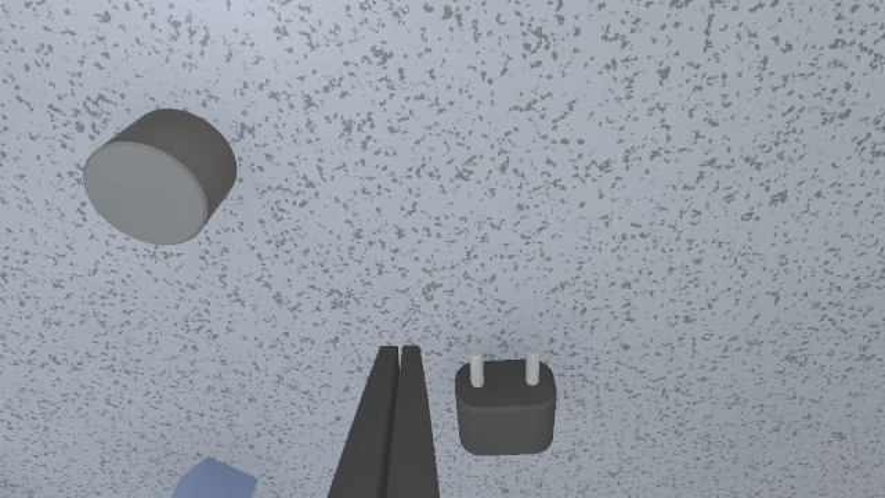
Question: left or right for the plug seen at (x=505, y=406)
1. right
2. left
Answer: 1.

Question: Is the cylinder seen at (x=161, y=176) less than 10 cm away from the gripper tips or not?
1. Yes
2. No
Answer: 1.

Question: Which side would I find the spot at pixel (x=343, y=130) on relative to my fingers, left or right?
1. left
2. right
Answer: 1.

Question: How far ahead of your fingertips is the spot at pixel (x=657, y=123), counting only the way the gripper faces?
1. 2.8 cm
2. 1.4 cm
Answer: 1.

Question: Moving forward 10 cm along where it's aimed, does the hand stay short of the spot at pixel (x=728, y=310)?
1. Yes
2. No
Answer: 2.

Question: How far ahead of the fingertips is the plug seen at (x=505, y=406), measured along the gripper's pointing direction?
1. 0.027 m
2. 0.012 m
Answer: 1.

